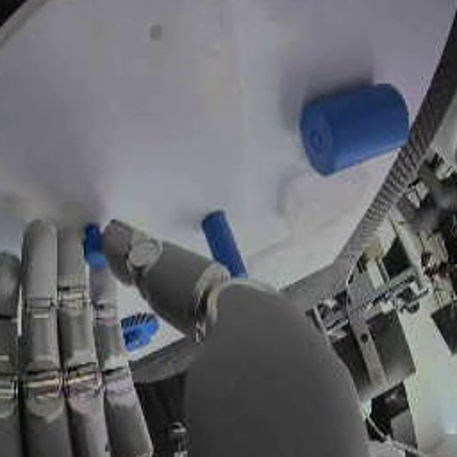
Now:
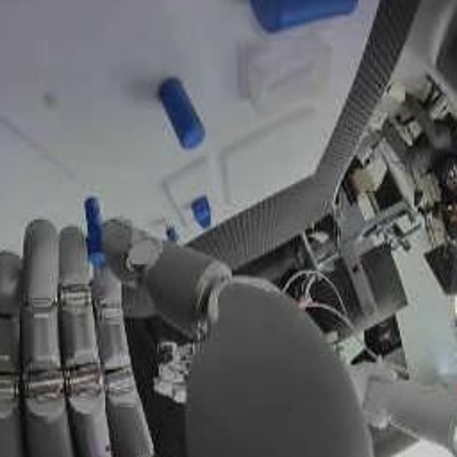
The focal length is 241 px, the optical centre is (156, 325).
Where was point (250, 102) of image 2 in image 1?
[283, 218]
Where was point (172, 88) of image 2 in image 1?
[215, 220]
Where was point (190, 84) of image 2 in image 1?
[232, 214]
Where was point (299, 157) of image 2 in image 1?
[319, 255]
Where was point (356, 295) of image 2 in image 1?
[364, 365]
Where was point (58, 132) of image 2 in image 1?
hidden
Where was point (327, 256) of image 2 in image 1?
[336, 322]
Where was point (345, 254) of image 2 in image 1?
[354, 322]
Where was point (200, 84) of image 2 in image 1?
[240, 208]
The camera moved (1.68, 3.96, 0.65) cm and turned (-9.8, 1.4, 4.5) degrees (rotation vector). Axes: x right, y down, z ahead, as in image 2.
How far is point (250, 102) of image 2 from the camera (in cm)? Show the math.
Match in image 1: (283, 218)
Lens distortion: too large to triangulate
Depth: about 15.8 cm
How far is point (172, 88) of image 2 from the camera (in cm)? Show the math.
Match in image 1: (215, 220)
Lens distortion: too large to triangulate
Depth: about 11.5 cm
